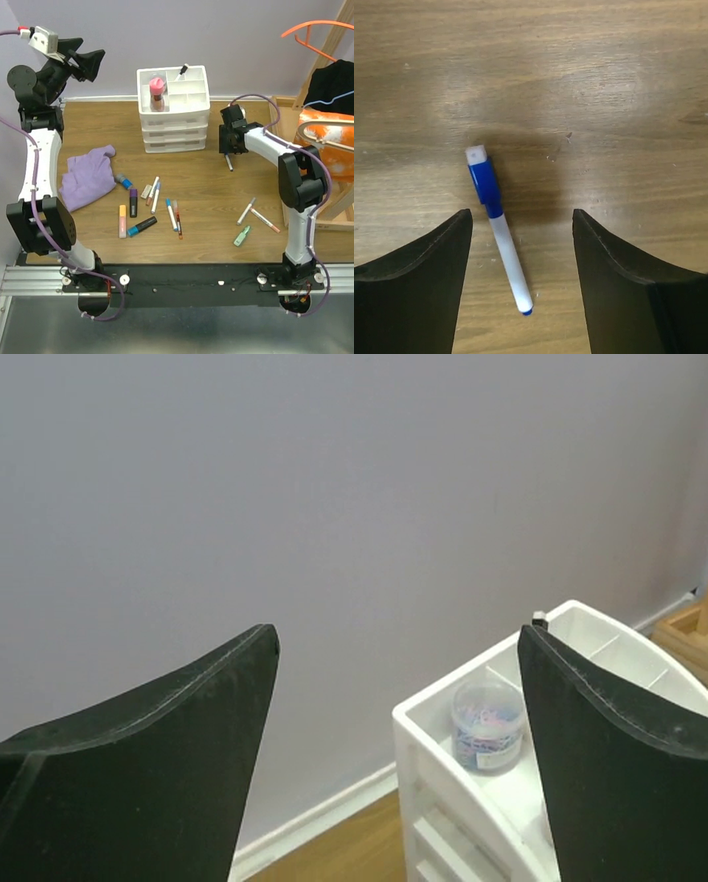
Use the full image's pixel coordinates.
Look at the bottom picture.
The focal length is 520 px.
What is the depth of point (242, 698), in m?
0.12
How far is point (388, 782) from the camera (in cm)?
66.2
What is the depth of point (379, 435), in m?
0.48
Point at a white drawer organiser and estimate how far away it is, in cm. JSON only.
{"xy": [598, 632], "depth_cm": 49.8}
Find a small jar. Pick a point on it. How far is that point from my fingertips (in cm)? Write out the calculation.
Where the fingertips would meet: at (397, 637), depth ≈ 14.9 cm
Small jar: at (488, 725), depth ≈ 41.1 cm
Forward = object depth - fingertip depth = 41.1 - 14.9 = 26.2 cm
Right of the fingertips ≈ 6.2 cm
Down from the fingertips ≈ 10.3 cm
Distance = √(forward² + right² + down²) = √(26.2² + 6.2² + 10.3²) = 28.8 cm
